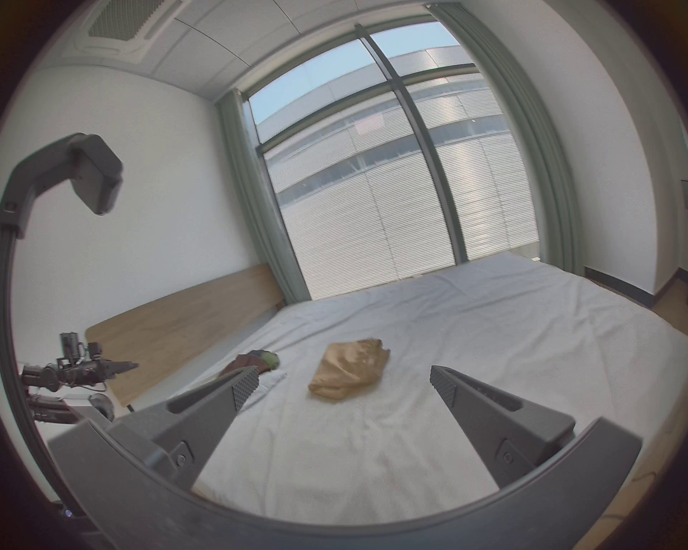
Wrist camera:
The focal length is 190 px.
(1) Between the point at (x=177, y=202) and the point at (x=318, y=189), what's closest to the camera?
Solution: point at (x=177, y=202)
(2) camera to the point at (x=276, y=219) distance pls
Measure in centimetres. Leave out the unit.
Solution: 158.5
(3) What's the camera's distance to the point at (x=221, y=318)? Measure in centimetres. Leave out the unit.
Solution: 110.6
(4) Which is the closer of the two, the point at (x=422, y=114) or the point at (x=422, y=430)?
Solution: point at (x=422, y=430)
